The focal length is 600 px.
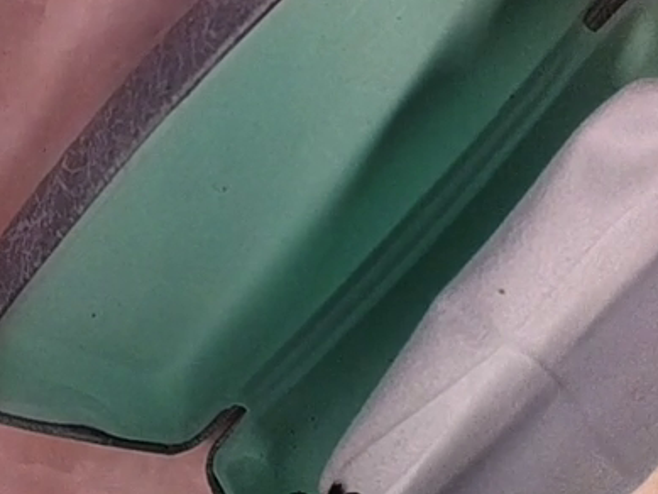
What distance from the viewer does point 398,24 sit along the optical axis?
10.4 cm

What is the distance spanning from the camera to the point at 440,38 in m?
0.11

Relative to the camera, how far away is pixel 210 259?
0.391ft

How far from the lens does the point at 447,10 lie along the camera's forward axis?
0.11 metres

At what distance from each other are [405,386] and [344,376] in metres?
0.03

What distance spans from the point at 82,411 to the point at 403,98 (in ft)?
0.30

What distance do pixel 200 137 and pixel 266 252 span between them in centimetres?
3.4

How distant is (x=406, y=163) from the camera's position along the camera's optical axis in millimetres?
126

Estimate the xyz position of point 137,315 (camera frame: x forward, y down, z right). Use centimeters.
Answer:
(11.8, 1.4, -3.9)

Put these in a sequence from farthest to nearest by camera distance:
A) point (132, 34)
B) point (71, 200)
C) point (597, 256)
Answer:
point (132, 34) > point (597, 256) > point (71, 200)

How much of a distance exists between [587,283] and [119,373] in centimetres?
9.7

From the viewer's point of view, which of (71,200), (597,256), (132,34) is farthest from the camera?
(132,34)

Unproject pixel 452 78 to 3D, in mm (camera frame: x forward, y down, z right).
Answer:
(121, -35, 26)

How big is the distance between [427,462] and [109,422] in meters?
0.07

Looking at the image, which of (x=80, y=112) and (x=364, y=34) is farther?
(x=80, y=112)

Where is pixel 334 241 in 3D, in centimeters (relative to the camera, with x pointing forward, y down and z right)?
(12.8, -0.1, 0.1)

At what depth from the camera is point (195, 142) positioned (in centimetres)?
9.8

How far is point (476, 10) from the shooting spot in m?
0.11

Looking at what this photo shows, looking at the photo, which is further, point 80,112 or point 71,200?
point 80,112

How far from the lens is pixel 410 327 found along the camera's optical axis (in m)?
0.13

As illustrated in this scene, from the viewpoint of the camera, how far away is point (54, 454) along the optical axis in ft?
0.49
